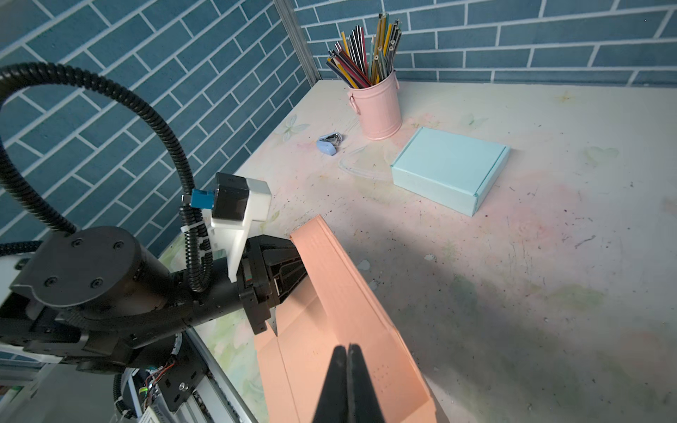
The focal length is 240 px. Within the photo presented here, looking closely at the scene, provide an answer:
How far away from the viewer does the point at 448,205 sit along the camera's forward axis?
1.277 ft

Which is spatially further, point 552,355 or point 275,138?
point 275,138

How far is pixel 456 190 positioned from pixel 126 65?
688mm

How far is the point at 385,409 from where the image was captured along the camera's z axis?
0.14m

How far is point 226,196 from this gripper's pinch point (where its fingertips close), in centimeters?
16.1

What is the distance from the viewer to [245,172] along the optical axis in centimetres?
65.9

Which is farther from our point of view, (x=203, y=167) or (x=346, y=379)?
(x=203, y=167)

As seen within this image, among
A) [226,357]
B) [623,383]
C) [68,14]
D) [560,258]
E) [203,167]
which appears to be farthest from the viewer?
[203,167]

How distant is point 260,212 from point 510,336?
308mm

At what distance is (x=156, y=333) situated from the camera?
0.22 meters

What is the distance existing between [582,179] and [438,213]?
0.658ft

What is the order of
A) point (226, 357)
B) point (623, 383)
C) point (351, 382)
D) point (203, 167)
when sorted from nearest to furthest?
point (351, 382)
point (623, 383)
point (226, 357)
point (203, 167)

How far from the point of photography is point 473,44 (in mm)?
509

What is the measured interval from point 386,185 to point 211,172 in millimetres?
526

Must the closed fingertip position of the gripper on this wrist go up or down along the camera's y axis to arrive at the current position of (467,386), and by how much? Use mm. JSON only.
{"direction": "down", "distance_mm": 123}

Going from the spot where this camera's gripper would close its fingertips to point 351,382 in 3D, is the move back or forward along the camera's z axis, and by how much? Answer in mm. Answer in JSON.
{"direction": "back", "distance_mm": 21}

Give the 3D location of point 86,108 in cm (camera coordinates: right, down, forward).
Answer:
(-51.0, -21.0, 47.3)

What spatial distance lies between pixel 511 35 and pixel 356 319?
1.924ft

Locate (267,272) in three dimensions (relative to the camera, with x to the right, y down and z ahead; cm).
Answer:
(-7.8, 4.9, 24.4)

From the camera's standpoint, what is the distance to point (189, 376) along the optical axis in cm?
38.4

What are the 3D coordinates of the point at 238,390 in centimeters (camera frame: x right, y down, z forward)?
(-15.8, 23.5, 35.5)

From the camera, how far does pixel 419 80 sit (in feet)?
2.10

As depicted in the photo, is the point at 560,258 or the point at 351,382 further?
the point at 560,258

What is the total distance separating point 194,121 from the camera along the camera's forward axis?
620mm

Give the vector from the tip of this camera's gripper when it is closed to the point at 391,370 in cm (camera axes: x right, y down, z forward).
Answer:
(3.1, 3.8, 5.8)

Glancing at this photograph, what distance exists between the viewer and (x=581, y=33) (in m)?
0.41

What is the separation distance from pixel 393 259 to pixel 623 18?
500 mm
